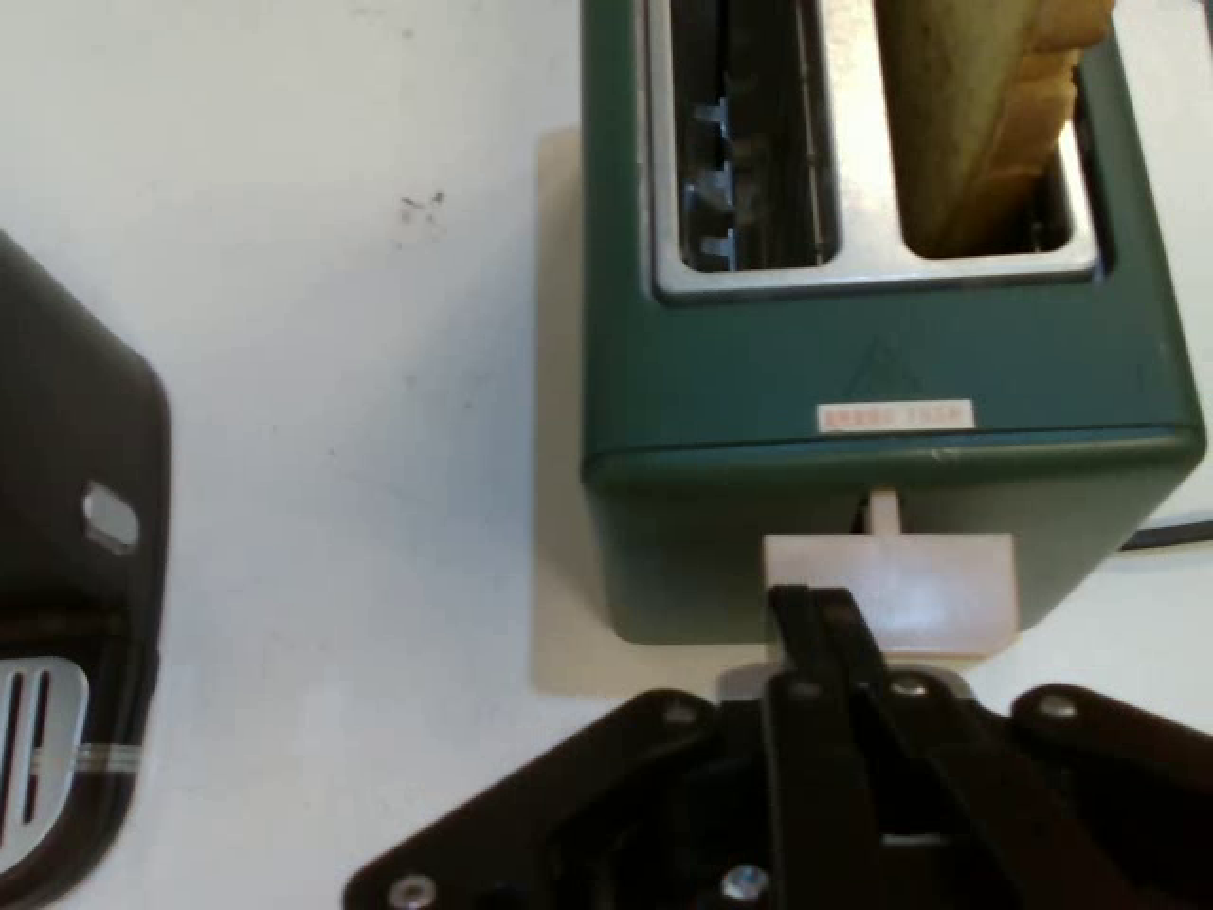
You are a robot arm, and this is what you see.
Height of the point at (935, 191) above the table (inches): 5
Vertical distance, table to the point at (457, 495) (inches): 0
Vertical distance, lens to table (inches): 15
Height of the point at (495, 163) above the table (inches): 0
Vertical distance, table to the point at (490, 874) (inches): 10
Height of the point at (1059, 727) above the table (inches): 9
